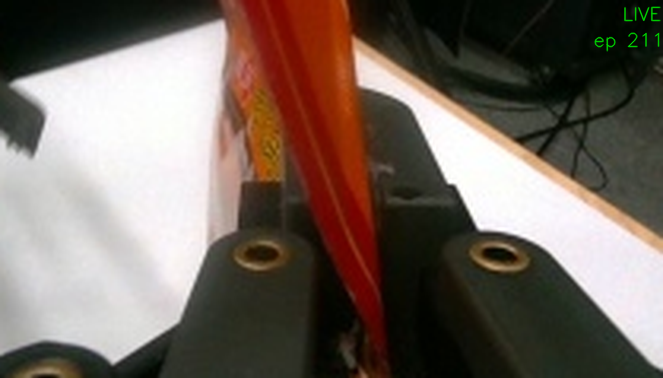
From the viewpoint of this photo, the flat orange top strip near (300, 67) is 65mm away.
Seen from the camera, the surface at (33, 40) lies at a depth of 1098mm.
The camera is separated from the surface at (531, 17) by 1663mm.
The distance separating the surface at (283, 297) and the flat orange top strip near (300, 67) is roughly 22mm.
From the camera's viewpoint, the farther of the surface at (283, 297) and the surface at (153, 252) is the surface at (153, 252).
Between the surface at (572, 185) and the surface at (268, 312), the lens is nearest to the surface at (268, 312).
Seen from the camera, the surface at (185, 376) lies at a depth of 58mm.
